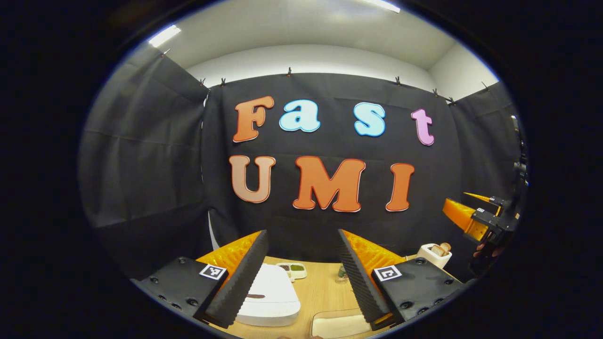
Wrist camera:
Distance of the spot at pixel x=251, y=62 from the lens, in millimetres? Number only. 901
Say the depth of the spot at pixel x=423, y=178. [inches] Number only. 23.9
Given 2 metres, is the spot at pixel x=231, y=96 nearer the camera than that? Yes
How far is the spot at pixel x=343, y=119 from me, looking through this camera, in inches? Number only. 28.7
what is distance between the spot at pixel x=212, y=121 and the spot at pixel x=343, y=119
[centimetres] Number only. 91.9
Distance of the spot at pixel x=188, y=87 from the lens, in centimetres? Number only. 67.3
